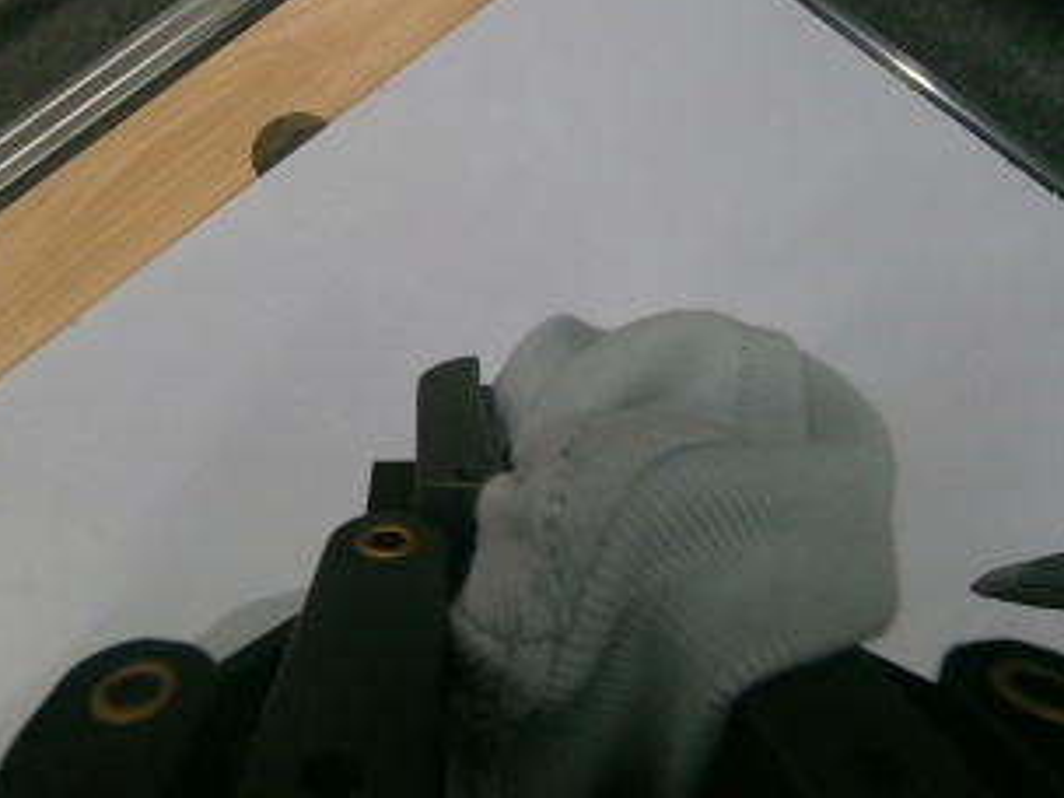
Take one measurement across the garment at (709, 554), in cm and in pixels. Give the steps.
Physical size ≈ 3.8 cm
Opposite edges: (477, 554), (890, 554)
Apparent size = 890 - 477 = 413 px
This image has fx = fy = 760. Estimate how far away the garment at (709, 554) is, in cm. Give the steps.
Depth = focal length · physical size / apparent size = 760 · 3.8 / 413 = 7.0 cm
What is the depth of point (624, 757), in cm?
6.9
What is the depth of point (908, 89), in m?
0.380
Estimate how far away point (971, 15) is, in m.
1.116
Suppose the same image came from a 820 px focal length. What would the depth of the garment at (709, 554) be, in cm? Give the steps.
Depth = focal length · physical size / apparent size = 820 · 3.8 / 413 = 7.5 cm
